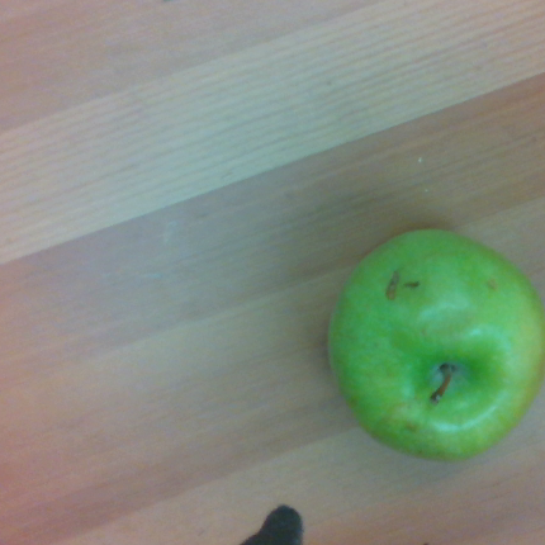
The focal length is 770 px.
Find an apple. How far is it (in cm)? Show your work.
Position in the image: (439, 341)
Opposite edges: (339, 297), (535, 395)
Span in the image = sqrt((535 - 339)^2 + (395 - 297)^2) = 219 px
True span ≈ 6.4 cm
Distance from the camera = focal length * true span / span in the image = 770 * 6.4 / 219 = 22.5 cm
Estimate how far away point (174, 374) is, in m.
0.27
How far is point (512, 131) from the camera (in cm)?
27.7
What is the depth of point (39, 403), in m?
0.27
